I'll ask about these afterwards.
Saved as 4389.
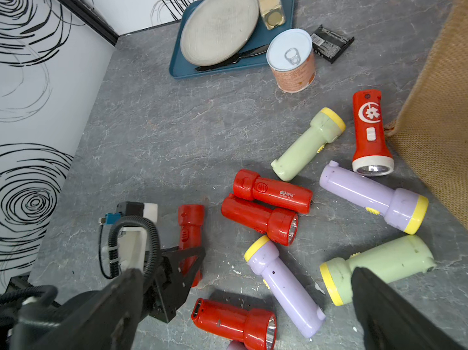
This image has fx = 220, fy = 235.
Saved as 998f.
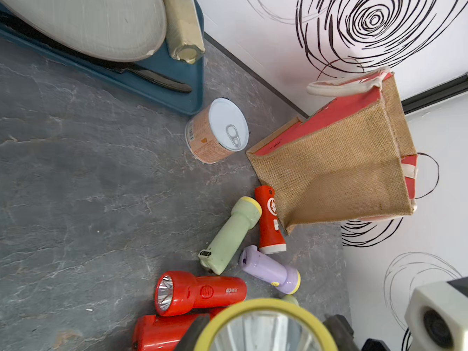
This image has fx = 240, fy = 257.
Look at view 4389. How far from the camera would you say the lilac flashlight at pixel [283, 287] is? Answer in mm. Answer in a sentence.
That's 282 millimeters.

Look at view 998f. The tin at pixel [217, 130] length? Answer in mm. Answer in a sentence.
I'd guess 96 millimeters.

